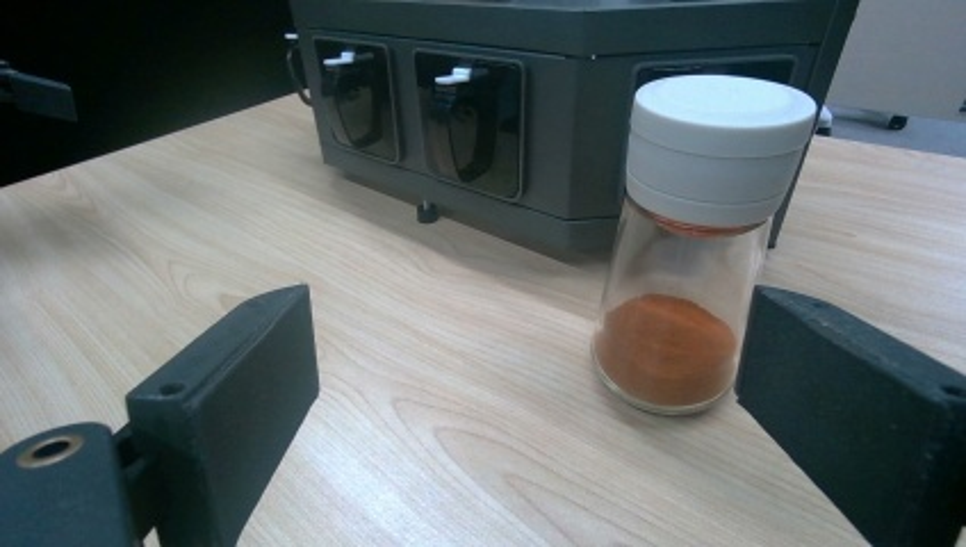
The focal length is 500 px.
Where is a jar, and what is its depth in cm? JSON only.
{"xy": [723, 128], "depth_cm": 12.6}
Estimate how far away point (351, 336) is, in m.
0.24
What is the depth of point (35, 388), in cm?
22.6
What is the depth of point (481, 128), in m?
0.25
